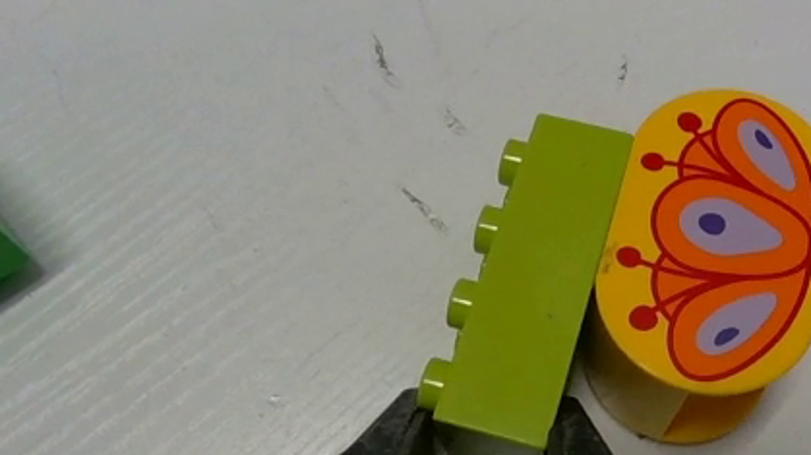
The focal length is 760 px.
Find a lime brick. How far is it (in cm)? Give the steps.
Position in the image: (531, 272)
Edge pixels: (462, 280), (584, 311)
Size in the image = sqrt((584 - 462)**2 + (311 - 280)**2) = 126 px
Real size ~ 2.2 cm
Depth = focal length * real size / size in the image = 760 * 2.2 / 126 = 13.3 cm
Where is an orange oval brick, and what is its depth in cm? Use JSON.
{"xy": [728, 252], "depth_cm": 13.3}
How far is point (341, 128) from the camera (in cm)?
17.7
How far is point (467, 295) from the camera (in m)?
0.131
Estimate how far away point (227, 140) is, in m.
0.173
